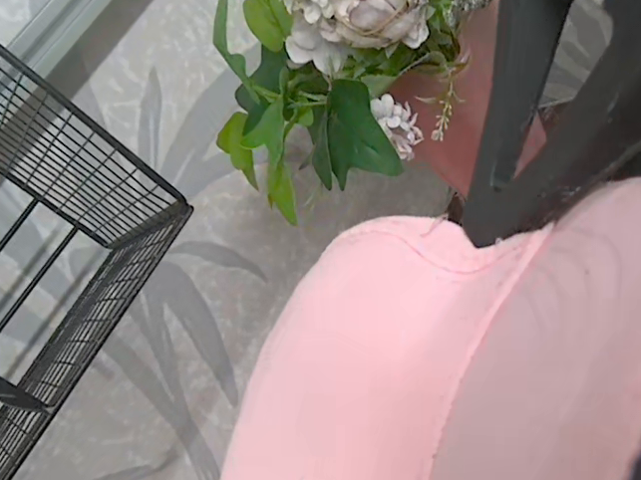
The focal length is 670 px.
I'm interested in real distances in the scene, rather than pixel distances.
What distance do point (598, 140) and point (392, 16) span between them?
27.2 centimetres

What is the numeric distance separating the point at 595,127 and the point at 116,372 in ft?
1.748

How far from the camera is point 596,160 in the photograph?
0.132m

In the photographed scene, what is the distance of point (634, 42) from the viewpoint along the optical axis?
118 millimetres

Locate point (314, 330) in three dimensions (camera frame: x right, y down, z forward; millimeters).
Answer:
(0, 20, 159)

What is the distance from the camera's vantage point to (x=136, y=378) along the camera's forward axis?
60.3cm

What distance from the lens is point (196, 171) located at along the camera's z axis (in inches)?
25.66

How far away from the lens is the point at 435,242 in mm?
165

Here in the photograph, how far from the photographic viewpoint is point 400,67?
0.410 meters

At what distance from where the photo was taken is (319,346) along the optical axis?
155 millimetres

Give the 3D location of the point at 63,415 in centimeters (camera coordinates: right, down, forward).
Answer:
(-20.2, 13.6, 57.0)

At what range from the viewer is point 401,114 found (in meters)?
0.403

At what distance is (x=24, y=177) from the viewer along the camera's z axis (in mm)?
527

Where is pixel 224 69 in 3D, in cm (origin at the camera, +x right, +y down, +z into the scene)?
(-8.3, -14.6, 67.4)
